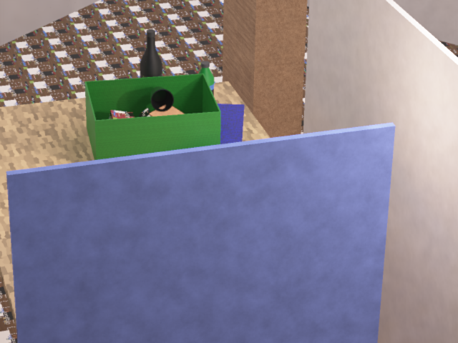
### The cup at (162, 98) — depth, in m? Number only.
4.62

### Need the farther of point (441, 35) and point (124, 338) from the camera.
point (441, 35)

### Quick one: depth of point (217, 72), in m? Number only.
7.22

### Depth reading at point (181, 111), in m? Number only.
4.70

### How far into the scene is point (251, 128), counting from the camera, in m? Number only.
4.68

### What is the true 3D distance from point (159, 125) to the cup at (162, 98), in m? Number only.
0.26

